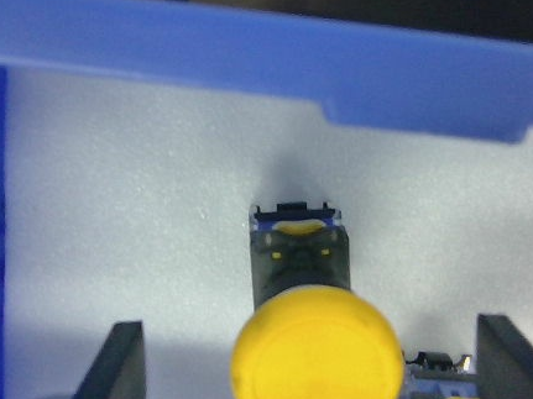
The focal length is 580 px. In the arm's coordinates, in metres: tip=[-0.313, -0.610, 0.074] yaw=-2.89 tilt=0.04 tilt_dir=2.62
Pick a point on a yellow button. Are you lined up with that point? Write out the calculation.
Yellow button: at (318, 355)
Going straight down, the gripper lands at: (307, 334)
Error right in the image ≈ -0.001 m
Error up in the image ≈ 0.014 m, after correcting for the viewing angle (in raw pixels, the point is below the landing spot)
Image right, in the arm's axes = (cos(yaw), sin(yaw)) = (cos(-2.89), sin(-2.89)) = (-0.969, -0.249)
Image up, in the arm's axes = (-sin(yaw), cos(yaw)) = (0.249, -0.969)
Move = error right × image right + error up × image up = -0.001 × (-0.969, -0.249) + 0.014 × (0.249, -0.969) = (0.004, -0.013) m
Goal = tip + move = (-0.313, -0.610) + (0.004, -0.013) = (-0.309, -0.623) m
Distance to move = √(0.004² + (-0.013)²) = 0.014 m
Lined up (within 0.02 m)? 0.014 < 0.02, so yes
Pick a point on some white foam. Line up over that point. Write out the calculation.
White foam: at (134, 179)
Going straight down, the gripper lands at: (307, 334)
Error right in the image ≈ -0.056 m
Error up in the image ≈ 0.035 m
Image right, in the arm's axes = (cos(yaw), sin(yaw)) = (cos(-2.89), sin(-2.89)) = (-0.969, -0.249)
Image up, in the arm's axes = (-sin(yaw), cos(yaw)) = (0.249, -0.969)
Move = error right × image right + error up × image up = -0.056 × (-0.969, -0.249) + 0.035 × (0.249, -0.969) = (0.063, -0.020) m
Goal = tip + move = (-0.313, -0.610) + (0.063, -0.020) = (-0.250, -0.630) m
Distance to move = √(0.063² + (-0.020)²) = 0.066 m
Already lined up (within 0.02 m)? 0.066 ≥ 0.02, so no
